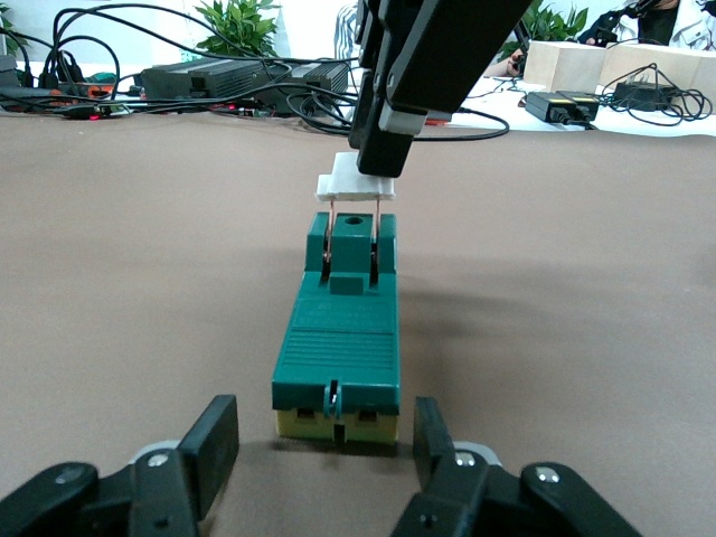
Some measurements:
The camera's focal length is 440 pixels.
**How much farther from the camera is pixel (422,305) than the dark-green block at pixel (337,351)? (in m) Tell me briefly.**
Roughly 0.076 metres farther from the camera.

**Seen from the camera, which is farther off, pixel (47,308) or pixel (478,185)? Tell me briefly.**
My answer is pixel (478,185).

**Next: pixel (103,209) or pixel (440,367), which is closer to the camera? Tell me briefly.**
That's pixel (440,367).

